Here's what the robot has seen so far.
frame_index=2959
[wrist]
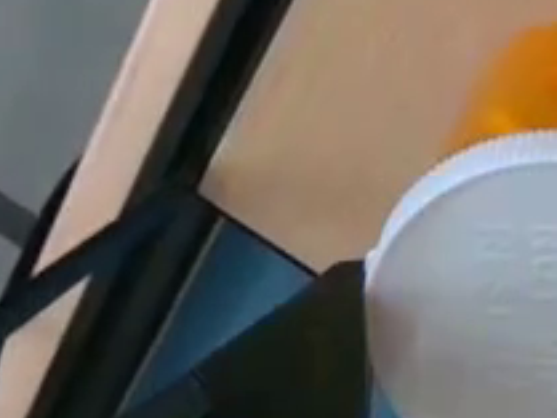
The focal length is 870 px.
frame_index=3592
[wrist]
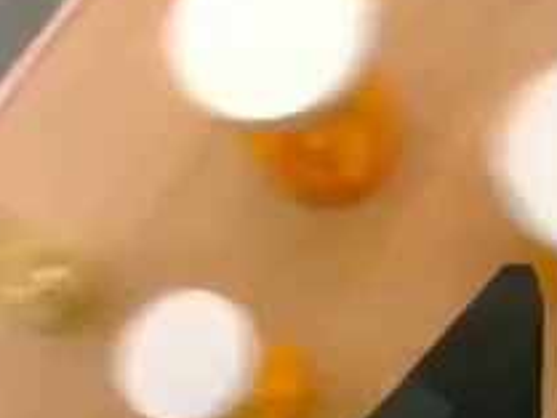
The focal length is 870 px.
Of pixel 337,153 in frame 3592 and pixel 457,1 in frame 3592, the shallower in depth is pixel 337,153 in frame 3592.
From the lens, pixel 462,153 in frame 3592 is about 23.9 cm away.
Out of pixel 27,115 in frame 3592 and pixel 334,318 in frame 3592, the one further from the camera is pixel 27,115 in frame 3592.
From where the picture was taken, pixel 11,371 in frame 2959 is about 29.8 cm away.
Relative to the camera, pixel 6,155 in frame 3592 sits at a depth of 27.5 cm.
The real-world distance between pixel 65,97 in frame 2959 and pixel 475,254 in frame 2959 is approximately 130.5 cm.
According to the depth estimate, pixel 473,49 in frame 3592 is 24.8 cm from the camera.
